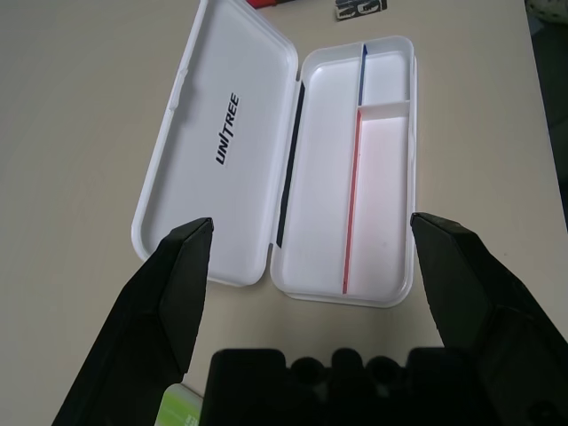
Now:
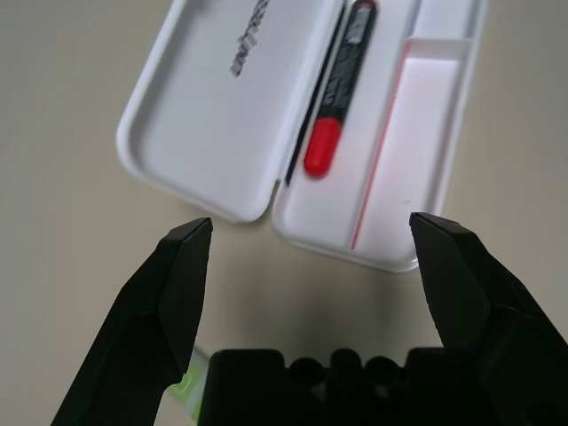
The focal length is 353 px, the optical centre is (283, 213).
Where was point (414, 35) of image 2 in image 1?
[363, 104]
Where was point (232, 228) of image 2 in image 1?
[237, 293]
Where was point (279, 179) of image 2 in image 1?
[271, 243]
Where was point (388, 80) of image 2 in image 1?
[349, 143]
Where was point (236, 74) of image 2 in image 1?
[221, 163]
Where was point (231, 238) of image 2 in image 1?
[236, 301]
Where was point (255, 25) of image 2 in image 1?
[229, 121]
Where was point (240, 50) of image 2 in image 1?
[221, 142]
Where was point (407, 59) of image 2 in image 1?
[362, 122]
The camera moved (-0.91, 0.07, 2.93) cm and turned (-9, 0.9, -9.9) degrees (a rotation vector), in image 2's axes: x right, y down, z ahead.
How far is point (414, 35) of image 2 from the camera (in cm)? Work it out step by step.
Match in image 1: (363, 104)
Lens distortion: small
Corrected for the turn = (363, 104) rotated by (9, -0.9, 9.9) degrees = (385, 57)
Disparity in x = 385 - 414 = -29 px
Pixels from centre = 385 - 283 = 102 px
Depth = (focal length * move right - pixels from centre * move ahead) / disparity = (353 * (-0.91) - 102 * 2.93) / (-29) = (-321.23 - 298.86) / (-29) = -620.09 / (-29) = 21.4 cm
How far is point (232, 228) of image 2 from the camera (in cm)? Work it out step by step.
Match in image 1: (237, 293)
Lens distortion: small
Corrected for the turn = (237, 293) rotated by (9, -0.9, 9.9) degrees = (224, 227)
Disparity in x = 224 - 232 = -8 px, too small to triangulate
Depth ≈ 21.4 cm
